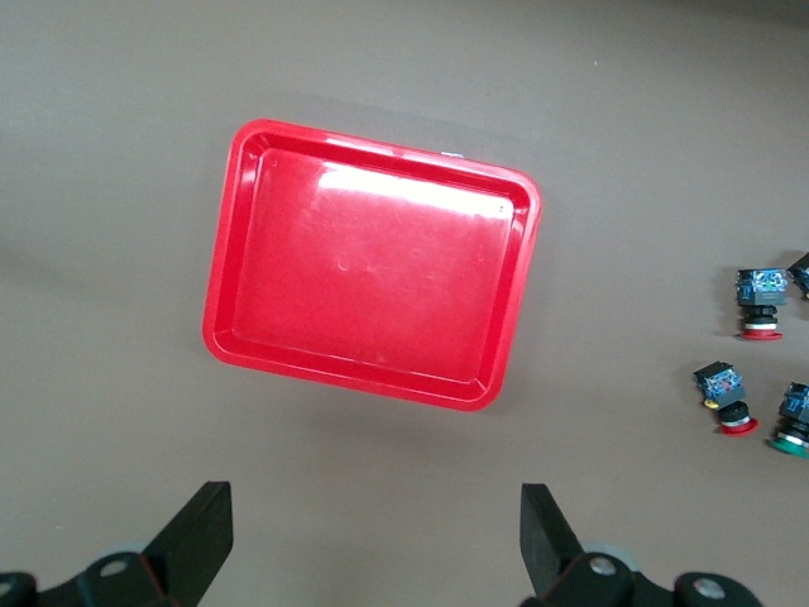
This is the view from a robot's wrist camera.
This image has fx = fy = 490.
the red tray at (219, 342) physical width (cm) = 32.8
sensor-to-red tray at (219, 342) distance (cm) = 52.8
